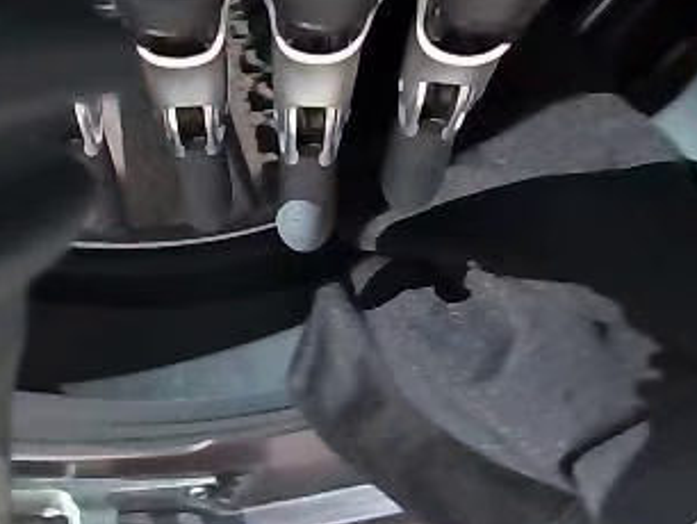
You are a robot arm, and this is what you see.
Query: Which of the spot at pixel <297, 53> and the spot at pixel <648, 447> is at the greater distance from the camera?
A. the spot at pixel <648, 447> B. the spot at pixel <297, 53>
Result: A
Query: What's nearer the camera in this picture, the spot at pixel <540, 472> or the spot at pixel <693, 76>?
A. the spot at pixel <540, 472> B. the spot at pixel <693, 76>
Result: A
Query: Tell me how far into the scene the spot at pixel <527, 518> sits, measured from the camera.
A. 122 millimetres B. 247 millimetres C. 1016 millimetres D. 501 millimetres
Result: B
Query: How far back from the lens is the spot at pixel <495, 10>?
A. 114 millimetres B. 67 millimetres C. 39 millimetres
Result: A
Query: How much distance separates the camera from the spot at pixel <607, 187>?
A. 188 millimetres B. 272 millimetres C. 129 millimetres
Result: A
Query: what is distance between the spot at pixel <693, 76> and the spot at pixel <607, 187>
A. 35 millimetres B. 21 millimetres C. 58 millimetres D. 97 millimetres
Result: C
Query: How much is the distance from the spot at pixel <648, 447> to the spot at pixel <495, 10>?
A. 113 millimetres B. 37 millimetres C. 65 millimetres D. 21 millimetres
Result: A
